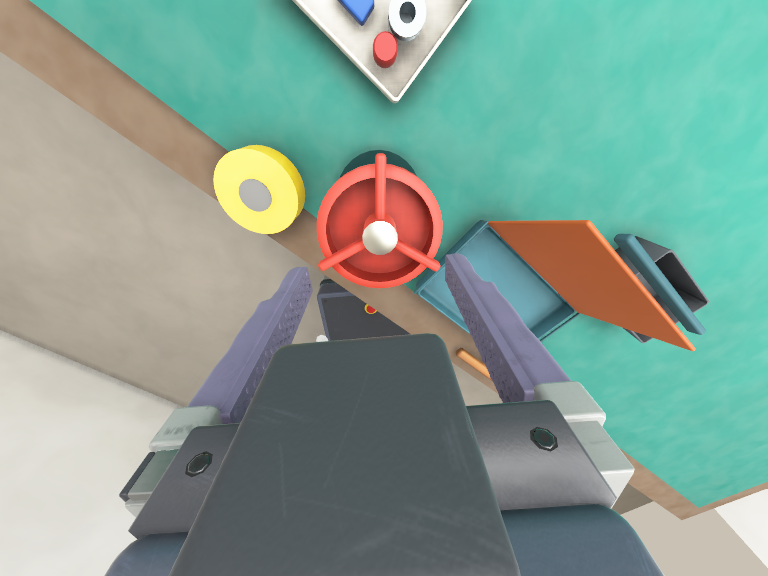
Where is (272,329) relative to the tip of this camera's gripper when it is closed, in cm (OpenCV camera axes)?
(-4.0, 2.5, -5.7)

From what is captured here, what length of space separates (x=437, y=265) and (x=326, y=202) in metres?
0.105

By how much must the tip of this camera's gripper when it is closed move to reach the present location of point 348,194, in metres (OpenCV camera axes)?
(-0.025, -0.068, 0.063)

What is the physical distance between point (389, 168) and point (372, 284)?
0.319ft

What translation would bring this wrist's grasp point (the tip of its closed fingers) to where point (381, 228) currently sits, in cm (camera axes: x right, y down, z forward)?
(0.2, -3.6, 4.5)

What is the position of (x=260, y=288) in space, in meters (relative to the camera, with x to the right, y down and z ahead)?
(-0.559, 0.002, 1.266)

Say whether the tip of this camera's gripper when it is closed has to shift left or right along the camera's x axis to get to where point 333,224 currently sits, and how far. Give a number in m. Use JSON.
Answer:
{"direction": "left", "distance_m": 0.040}

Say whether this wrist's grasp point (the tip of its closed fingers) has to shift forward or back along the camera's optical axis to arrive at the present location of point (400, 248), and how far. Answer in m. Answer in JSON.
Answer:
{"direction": "forward", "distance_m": 0.063}

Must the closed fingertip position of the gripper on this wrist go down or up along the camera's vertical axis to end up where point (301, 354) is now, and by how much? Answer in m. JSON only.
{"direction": "down", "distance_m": 0.020}

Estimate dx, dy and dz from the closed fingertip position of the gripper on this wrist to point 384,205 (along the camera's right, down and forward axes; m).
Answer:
(0.004, -0.055, 0.047)

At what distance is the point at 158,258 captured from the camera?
1.186 meters

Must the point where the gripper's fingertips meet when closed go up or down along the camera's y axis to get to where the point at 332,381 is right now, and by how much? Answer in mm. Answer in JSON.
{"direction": "down", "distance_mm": 23}

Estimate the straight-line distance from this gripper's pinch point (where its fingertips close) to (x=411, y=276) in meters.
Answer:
0.085

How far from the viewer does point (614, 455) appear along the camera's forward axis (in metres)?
0.060

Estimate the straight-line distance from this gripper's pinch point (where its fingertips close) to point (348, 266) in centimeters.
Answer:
9.1

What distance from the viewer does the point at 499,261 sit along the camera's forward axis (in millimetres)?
427

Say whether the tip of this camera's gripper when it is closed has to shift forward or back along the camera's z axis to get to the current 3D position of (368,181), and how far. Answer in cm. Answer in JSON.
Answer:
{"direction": "forward", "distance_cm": 5.8}

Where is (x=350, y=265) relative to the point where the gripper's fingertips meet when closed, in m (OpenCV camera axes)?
(-0.027, -0.012, 0.090)

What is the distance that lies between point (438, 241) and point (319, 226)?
9.9 cm

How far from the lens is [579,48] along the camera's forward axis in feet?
1.011
